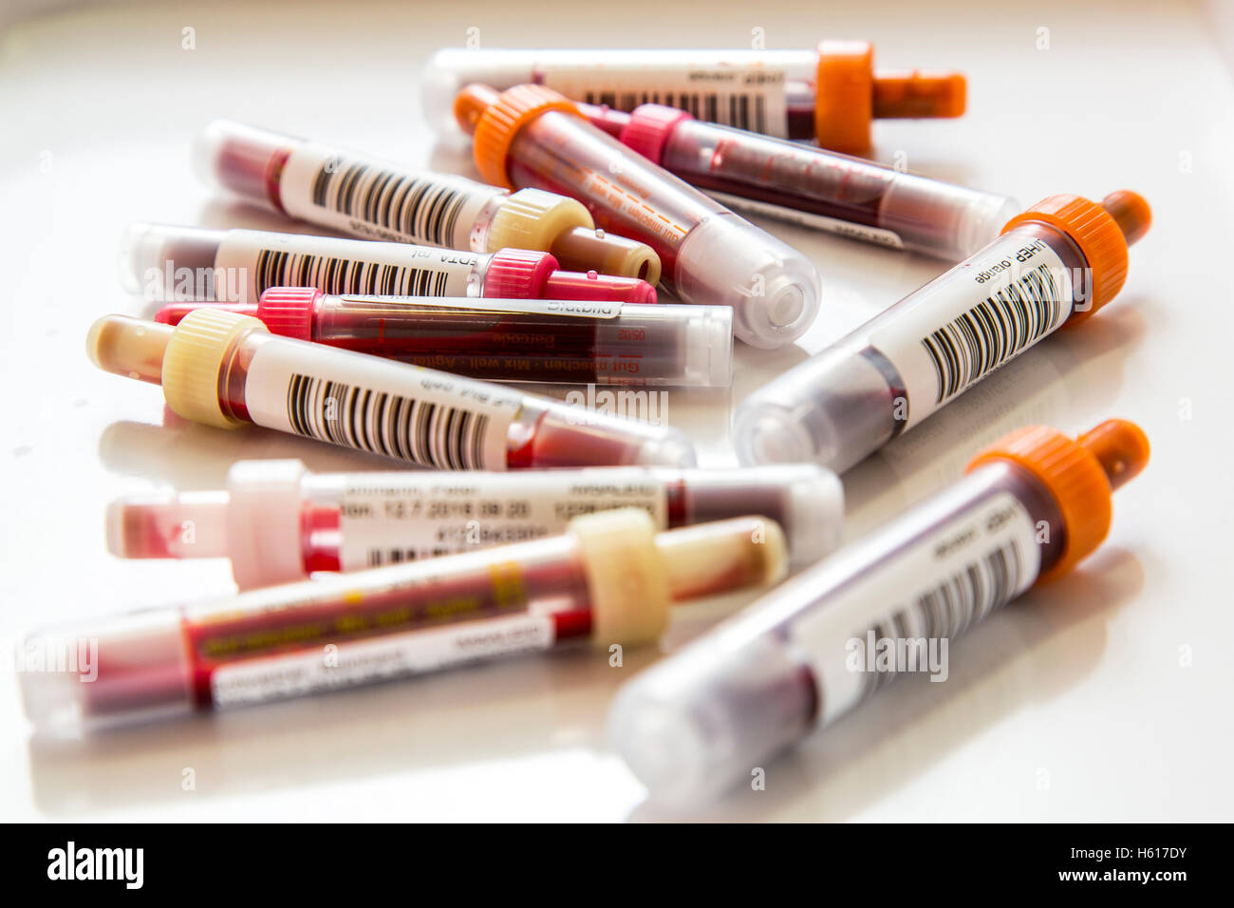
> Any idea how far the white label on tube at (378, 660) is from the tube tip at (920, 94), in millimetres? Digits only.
158
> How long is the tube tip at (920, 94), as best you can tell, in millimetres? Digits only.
16
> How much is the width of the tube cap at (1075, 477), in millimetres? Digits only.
15
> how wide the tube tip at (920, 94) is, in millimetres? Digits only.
8
